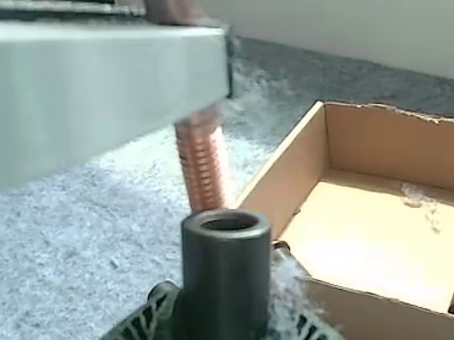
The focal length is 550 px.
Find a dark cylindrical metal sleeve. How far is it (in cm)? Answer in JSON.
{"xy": [225, 299], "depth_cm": 10.6}
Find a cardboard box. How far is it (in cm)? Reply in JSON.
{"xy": [375, 190], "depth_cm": 35.8}
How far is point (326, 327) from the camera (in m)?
0.109
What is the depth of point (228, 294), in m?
0.105
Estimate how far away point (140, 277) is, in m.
0.319
